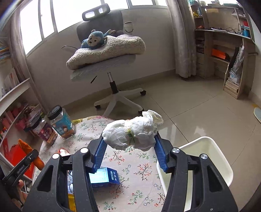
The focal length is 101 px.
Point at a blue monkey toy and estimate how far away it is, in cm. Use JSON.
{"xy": [94, 39], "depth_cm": 50.8}
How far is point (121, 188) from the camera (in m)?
0.218
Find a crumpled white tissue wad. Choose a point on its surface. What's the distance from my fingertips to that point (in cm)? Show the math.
Where the fingertips would meet: pixel (131, 134), depth ≈ 12.9 cm
Crumpled white tissue wad: pixel (132, 133), depth ≈ 10.0 cm
Ahead = object depth - fingertip depth = 10.0 - 12.9 = -2.9 cm
Right of the fingertips ≈ 0.1 cm
Down from the fingertips ≈ -0.9 cm
Distance = √(ahead² + right² + down²) = √((-2.9)² + 0.1² + (-0.9)²) = 3.0 cm
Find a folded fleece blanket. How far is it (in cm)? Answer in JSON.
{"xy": [107, 49], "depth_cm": 50.2}
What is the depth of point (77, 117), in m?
1.077
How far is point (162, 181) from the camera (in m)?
0.210
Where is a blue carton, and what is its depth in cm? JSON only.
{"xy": [104, 177], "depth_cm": 21.7}
